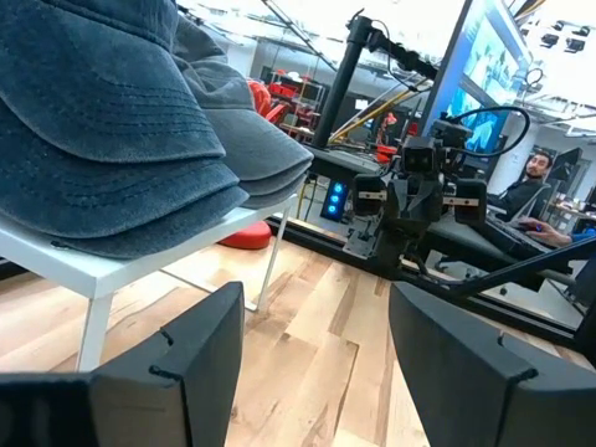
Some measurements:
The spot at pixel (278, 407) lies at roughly 37.5 centimeters from the camera.
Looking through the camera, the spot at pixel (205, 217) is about 22.9 centimeters away.
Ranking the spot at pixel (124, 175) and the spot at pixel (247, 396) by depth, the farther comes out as the spot at pixel (247, 396).
